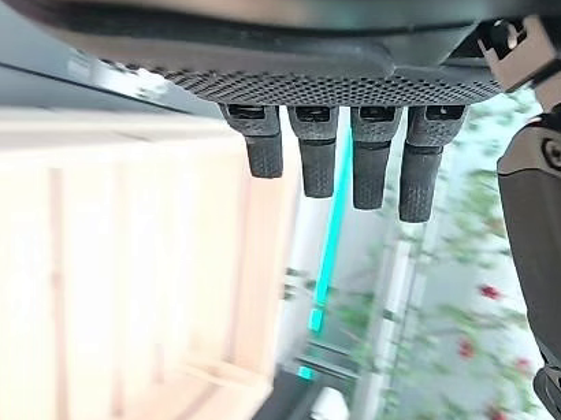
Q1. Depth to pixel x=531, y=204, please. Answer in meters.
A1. 0.075 meters

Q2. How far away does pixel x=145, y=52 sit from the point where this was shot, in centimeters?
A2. 6.2 centimeters

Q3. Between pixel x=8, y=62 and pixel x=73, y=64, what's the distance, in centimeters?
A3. 5.1 centimeters

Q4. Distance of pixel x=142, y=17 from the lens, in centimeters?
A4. 5.8 centimeters

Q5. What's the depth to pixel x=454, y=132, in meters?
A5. 0.124 meters

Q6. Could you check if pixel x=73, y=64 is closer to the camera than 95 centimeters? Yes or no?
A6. yes

